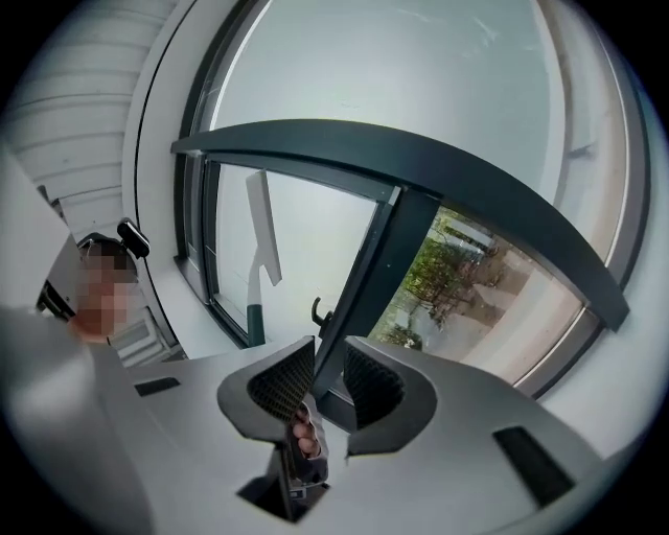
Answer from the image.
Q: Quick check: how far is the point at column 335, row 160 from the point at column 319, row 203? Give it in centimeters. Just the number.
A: 17
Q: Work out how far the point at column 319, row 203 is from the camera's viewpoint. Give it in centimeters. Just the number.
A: 42
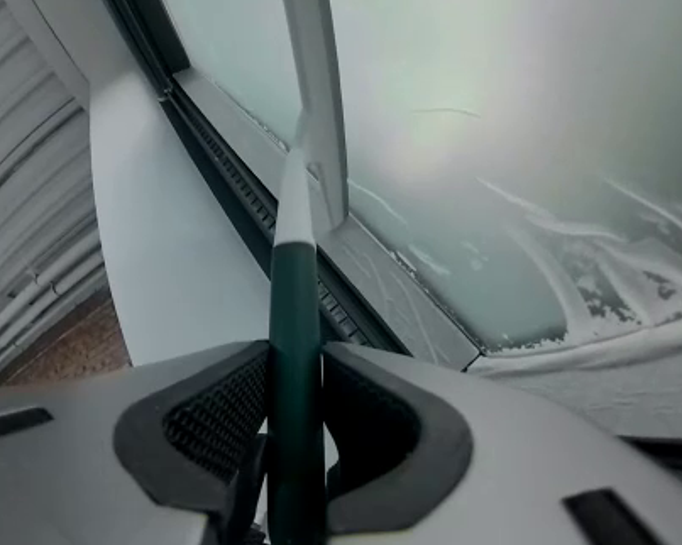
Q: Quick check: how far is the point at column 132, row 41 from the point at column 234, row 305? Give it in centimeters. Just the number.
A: 55
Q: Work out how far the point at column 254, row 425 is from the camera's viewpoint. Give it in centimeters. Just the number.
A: 10
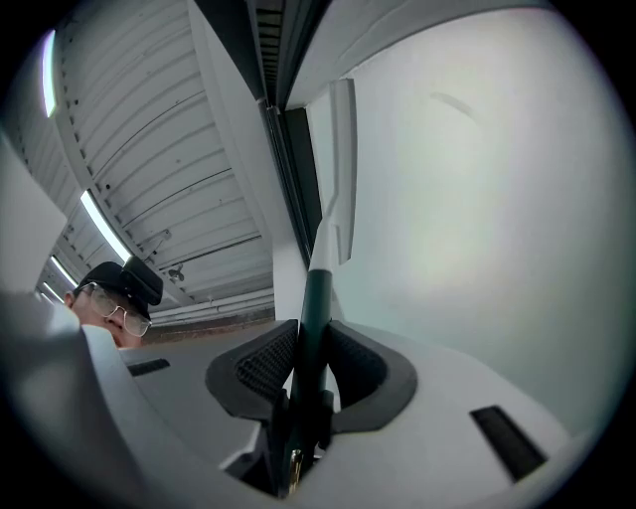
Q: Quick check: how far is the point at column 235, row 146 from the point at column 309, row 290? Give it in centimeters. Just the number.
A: 125
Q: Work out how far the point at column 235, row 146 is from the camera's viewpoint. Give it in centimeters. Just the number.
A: 88
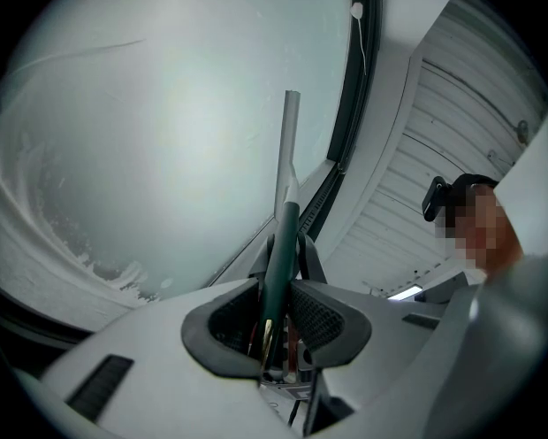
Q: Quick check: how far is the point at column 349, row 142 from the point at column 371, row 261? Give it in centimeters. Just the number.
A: 230
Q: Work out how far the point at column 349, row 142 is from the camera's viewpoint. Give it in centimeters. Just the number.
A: 45
